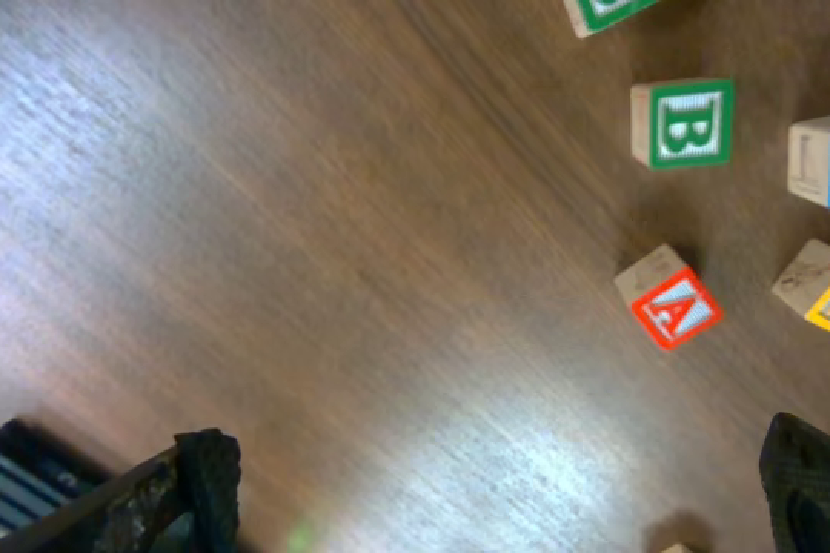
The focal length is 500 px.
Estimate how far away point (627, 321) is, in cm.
25.1
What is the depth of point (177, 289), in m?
0.257
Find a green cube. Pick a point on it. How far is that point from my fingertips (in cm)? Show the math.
Where the fingertips would meet: at (480, 454), depth: about 9.5 cm
Green cube: at (680, 108), depth: about 18.3 cm
Ahead = object depth - fingertip depth = 18.3 - 9.5 = 8.8 cm
Right of the fingertips: about 7.3 cm
Down from the fingertips: about -9.6 cm
Straight-line distance = sqrt(ahead^2 + right^2 + down^2) = sqrt(8.8^2 + 7.3^2 + (-9.6)^2) = 14.9 cm
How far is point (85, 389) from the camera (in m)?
0.286
